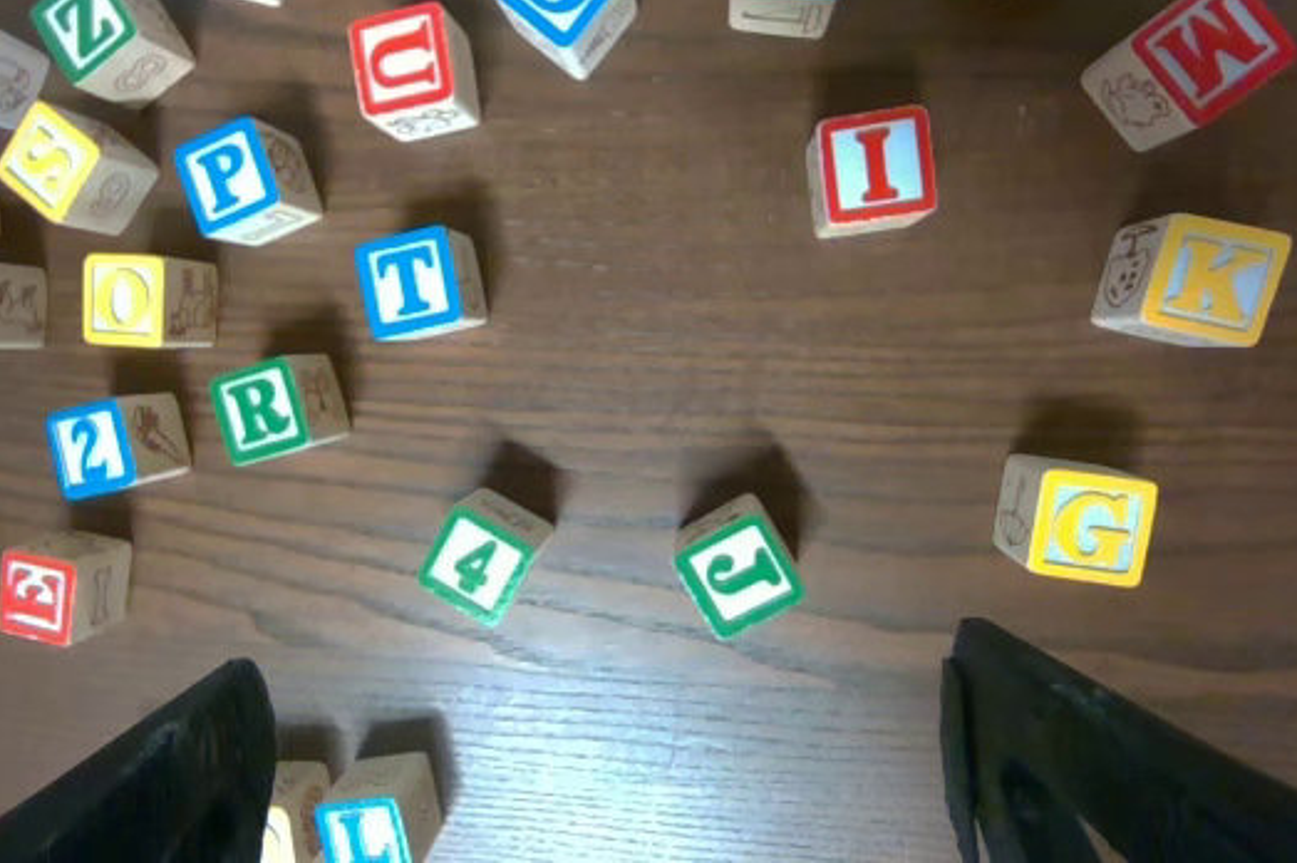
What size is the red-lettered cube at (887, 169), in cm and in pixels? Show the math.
Physical span ≈ 3.4 cm
Opposite edges: (808, 179), (933, 164)
Span in pixels = √((933 - 808)² + (179 - 164)²) = 126 px
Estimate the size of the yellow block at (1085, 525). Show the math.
Physical span ≈ 3.0 cm
Opposite edges: (1036, 518), (1149, 535)
Span in pixels = √((1149 - 1036)² + (535 - 518)²) = 114 px
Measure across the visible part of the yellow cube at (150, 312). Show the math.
Physical span ≈ 2.9 cm
Opposite edges: (150, 256), (150, 345)
Span in pixels = 345 - 256 = 89 px
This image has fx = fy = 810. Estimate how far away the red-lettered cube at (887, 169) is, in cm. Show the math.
Depth = focal length × physical span / span in pixels = 810 × 3.4 / 126 = 21.9 cm
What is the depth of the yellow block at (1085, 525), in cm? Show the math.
Depth = focal length × physical span / span in pixels = 810 × 3.0 / 114 = 21.3 cm
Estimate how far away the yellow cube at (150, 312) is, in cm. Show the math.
Depth = focal length × physical span / span in pixels = 810 × 2.9 / 89 = 26.4 cm
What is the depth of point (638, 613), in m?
0.28
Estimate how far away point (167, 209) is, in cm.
29.1
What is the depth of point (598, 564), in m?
0.28
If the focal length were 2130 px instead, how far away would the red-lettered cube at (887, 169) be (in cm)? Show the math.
Depth = focal length × physical span / span in pixels = 2130 × 3.4 / 126 = 57.5 cm
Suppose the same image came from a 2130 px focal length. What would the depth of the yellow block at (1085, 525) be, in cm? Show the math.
Depth = focal length × physical span / span in pixels = 2130 × 3.0 / 114 = 56.1 cm
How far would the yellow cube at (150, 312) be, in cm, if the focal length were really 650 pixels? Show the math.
Depth = focal length × physical span / span in pixels = 650 × 2.9 / 89 = 21.2 cm
